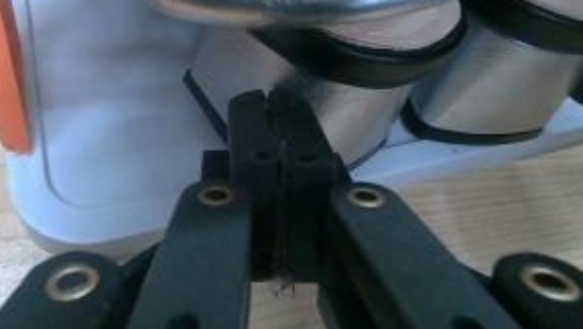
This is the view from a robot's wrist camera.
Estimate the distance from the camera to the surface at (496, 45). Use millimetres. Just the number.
123

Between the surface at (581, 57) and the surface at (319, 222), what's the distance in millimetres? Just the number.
94

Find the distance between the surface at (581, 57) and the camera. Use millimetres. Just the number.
127

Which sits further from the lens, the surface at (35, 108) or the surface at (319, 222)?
surface at (35, 108)

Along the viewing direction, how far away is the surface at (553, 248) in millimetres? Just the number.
159

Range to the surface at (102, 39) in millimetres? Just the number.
139

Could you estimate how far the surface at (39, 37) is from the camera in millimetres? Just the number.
131

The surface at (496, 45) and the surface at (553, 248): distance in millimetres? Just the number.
77

